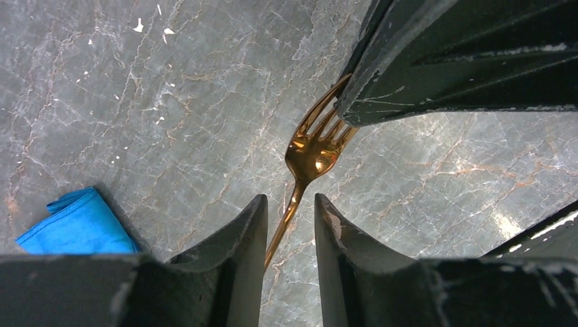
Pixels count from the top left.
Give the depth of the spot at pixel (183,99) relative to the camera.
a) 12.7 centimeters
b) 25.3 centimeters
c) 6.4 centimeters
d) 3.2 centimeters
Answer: b
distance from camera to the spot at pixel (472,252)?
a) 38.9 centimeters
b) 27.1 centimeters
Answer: b
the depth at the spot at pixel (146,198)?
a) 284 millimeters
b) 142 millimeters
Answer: a
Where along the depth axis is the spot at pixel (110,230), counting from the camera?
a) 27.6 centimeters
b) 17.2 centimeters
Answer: a
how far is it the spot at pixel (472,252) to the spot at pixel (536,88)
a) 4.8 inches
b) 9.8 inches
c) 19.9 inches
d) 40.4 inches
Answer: b
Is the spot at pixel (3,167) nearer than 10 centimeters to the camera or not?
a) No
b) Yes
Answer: a
